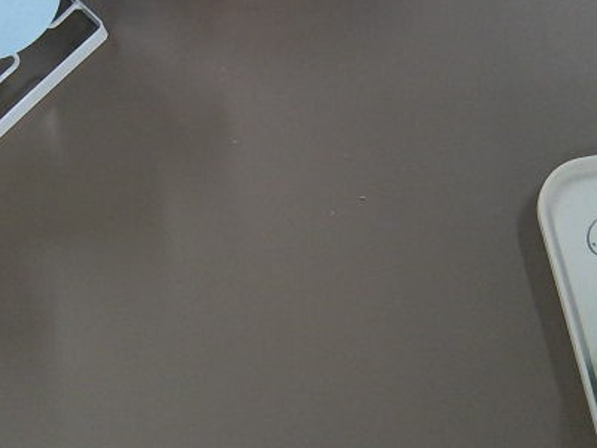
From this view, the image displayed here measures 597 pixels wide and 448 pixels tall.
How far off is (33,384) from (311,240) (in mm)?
196

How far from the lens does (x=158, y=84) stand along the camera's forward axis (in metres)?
0.47

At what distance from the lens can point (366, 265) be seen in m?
0.43

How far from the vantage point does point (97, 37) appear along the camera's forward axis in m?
0.47

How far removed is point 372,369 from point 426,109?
0.17m

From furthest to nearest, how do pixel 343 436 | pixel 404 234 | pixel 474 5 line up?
pixel 474 5 > pixel 404 234 > pixel 343 436

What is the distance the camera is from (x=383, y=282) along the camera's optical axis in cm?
43.2

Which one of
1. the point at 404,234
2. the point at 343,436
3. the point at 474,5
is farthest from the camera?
the point at 474,5

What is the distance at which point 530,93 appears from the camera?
1.496 feet

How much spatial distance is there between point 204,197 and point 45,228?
108mm

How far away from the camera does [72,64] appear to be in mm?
473

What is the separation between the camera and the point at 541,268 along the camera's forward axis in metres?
0.43

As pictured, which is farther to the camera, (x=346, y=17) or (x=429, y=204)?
(x=346, y=17)

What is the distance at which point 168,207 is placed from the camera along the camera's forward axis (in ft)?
1.47

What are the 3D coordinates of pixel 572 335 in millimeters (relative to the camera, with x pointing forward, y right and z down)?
(420, 161, 66)

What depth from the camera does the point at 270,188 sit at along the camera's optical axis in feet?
1.47

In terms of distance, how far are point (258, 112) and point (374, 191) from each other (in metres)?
0.09

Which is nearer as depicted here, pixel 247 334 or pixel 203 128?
pixel 247 334

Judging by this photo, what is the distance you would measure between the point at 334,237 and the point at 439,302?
76 mm

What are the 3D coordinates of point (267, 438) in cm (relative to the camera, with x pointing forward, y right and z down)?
(41.3, -1.9, 12.7)

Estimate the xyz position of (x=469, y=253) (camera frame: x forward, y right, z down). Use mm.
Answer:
(433, 105, 18)

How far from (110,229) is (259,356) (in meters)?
0.13
